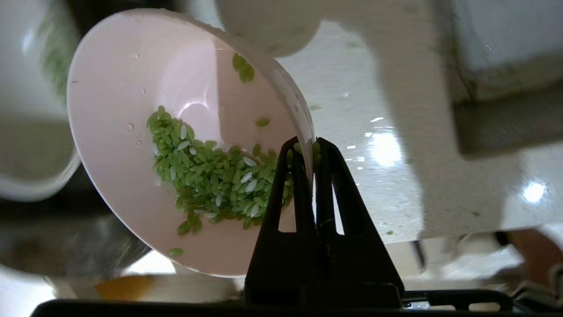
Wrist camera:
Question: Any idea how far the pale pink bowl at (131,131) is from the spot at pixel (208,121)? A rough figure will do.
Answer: 5 cm

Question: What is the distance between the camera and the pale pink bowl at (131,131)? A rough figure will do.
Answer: 18 cm

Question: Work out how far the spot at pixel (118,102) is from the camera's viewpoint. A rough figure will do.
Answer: 17 cm

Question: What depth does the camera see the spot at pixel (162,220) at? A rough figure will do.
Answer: 18 cm

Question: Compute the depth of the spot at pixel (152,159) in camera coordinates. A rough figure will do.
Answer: 19 cm

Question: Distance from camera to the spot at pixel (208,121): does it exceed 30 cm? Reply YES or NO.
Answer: NO

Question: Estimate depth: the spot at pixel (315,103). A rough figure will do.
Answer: 35 cm

